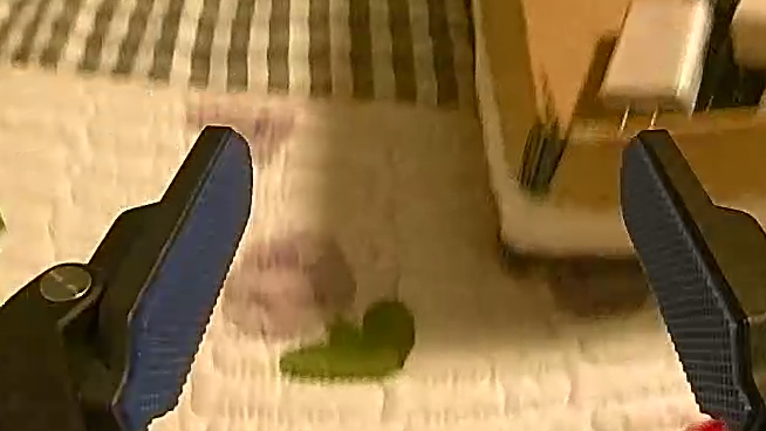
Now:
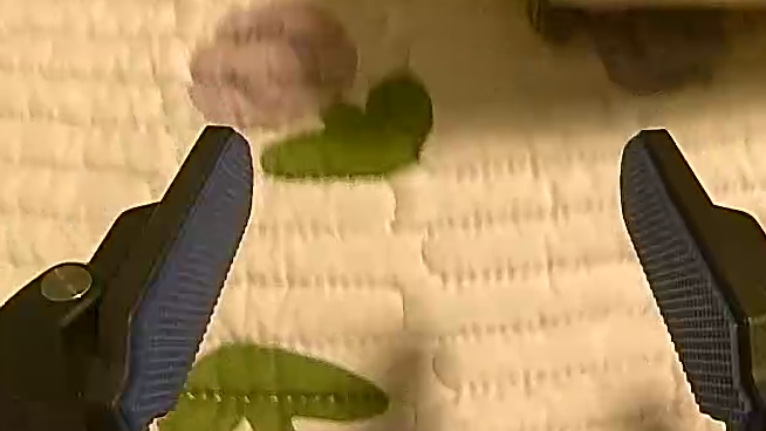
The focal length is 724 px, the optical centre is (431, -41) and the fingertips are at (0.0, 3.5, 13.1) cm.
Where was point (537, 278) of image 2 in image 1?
out of view
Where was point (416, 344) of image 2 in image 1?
out of view
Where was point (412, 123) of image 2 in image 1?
[399, 340]
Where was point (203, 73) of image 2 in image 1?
[233, 291]
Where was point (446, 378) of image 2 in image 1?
out of view
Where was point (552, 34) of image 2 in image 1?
[513, 268]
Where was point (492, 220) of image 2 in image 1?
[458, 416]
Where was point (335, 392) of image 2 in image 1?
out of view
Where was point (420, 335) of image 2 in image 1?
out of view
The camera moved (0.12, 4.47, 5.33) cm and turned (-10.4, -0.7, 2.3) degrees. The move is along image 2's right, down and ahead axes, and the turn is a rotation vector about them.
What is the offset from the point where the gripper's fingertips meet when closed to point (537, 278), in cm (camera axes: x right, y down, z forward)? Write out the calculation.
Same point in image 1: out of view, so can't triangulate
Depth by eye ≈ 17.1 cm
Right of the camera ≈ 2.7 cm
Down from the camera ≈ 8.2 cm
Offset = (right, down, depth) - fingertips = (2.7, 8.2, 17.1) - (0.0, 3.5, 13.1) = (2.7, 4.7, 4.0) cm
Between the fingers? no
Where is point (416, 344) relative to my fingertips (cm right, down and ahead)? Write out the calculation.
Same point in image 1: out of view, so can't triangulate
Depth by eye ≈ 15.8 cm
Right of the camera ≈ -0.4 cm
Down from the camera ≈ 9.4 cm
Offset = (right, down, depth) - fingertips = (-0.4, 9.4, 15.8) - (0.0, 3.5, 13.1) = (-0.4, 5.9, 2.7) cm
Between the fingers? no
